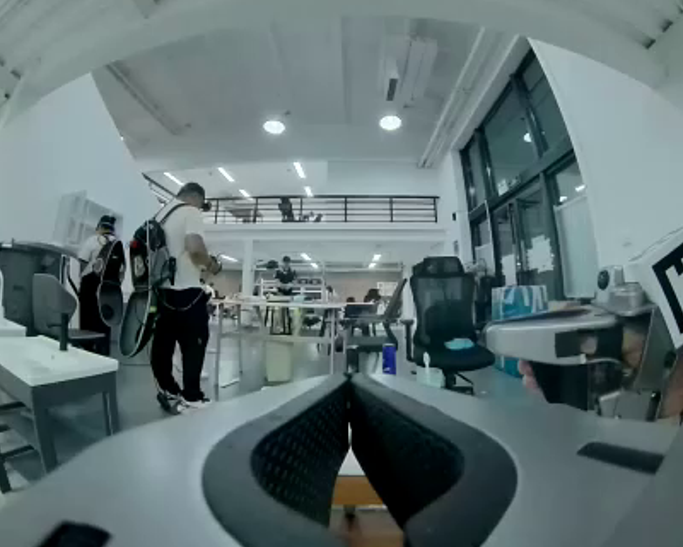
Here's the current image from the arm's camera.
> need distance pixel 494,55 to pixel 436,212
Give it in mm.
roughly 3946 millimeters
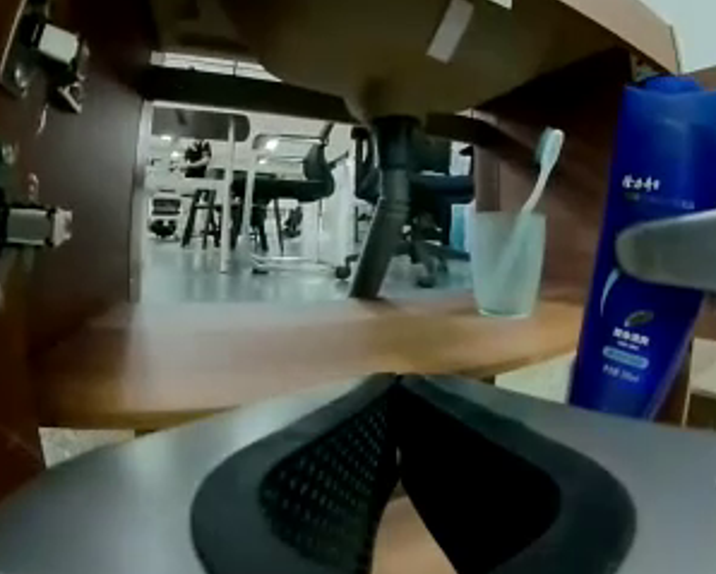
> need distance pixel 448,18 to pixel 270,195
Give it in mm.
roughly 1468 millimeters
